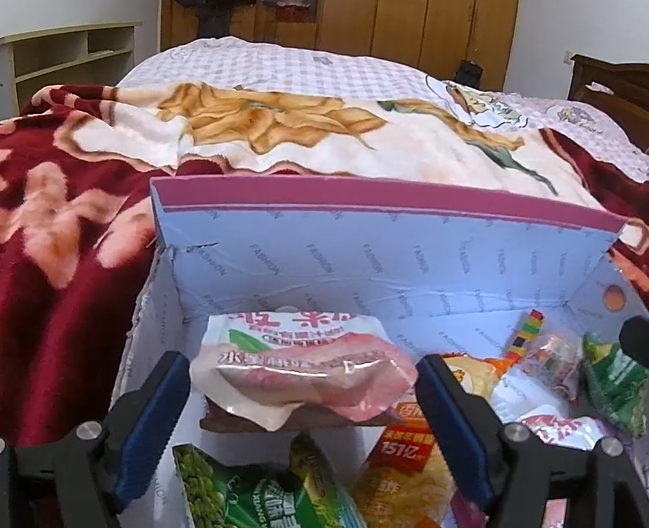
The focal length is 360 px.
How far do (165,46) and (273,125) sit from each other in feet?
10.553

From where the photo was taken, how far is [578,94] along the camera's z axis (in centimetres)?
159.4

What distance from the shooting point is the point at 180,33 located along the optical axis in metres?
2.659

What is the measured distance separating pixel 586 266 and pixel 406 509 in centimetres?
19.9

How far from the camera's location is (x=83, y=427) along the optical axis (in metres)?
0.065

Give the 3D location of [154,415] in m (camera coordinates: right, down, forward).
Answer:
(-0.042, 0.038, 0.078)

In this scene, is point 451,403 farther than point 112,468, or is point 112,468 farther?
point 451,403

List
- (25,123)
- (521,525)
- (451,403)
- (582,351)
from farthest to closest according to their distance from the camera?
(25,123)
(582,351)
(451,403)
(521,525)

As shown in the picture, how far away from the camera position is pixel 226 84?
72.2cm

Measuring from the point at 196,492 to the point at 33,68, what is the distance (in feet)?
5.397

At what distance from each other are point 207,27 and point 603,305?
11.266ft

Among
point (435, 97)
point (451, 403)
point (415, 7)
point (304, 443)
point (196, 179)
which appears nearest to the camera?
point (451, 403)

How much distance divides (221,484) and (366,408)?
0.055m

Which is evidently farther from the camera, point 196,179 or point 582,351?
point 582,351

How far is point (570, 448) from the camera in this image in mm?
65

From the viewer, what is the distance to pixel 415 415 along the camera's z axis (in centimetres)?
13.4

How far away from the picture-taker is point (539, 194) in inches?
17.66

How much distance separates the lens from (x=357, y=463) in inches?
5.47

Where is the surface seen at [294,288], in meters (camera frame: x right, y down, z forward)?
(-0.016, 0.013, 0.187)

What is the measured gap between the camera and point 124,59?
158.6 cm

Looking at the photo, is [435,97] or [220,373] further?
[435,97]

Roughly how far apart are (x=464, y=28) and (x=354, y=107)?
8.388ft

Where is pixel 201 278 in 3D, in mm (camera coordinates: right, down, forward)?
(-61, 7, 172)
